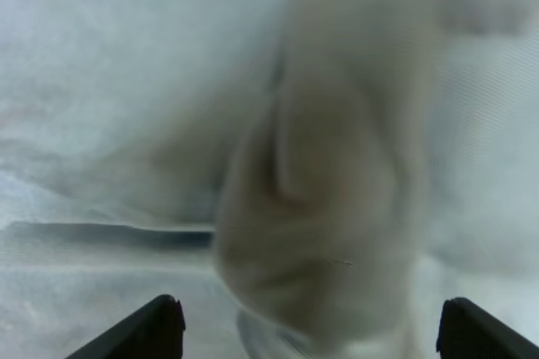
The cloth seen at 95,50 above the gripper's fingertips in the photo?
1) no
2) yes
2
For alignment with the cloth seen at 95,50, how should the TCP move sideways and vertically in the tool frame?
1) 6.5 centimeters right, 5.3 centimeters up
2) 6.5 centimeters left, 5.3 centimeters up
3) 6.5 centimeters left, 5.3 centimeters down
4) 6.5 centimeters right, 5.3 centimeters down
2
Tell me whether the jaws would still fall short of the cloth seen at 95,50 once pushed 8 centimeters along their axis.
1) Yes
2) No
2
